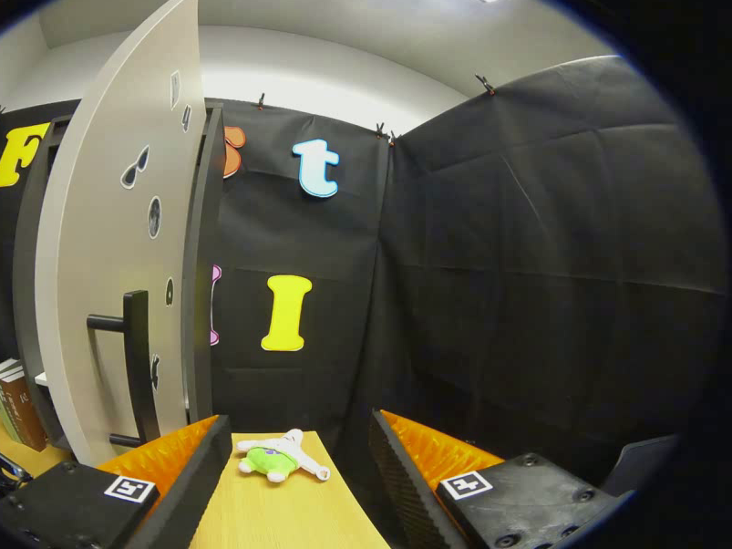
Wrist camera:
**How far into the scene is point [276, 278], counting from the camera?
[1] 35.3 in [2] 86.2 in [3] 55.2 in [4] 22.6 in**
1

**Could you estimate how far point [377, 124] is from the camera?
[1] 43.8 in [2] 108.8 in [3] 69.0 in**
1

**Is point [410, 352] less than 80 in out from the lens?
[1] Yes [2] No**
1

**Let me check the distance from point [138, 274] to point [400, 330].
[1] 33.3 in [2] 48.1 in**
1

**Depth-wise, point [138, 274] or point [400, 330]: which comes first?
[1] point [138, 274] [2] point [400, 330]**
1

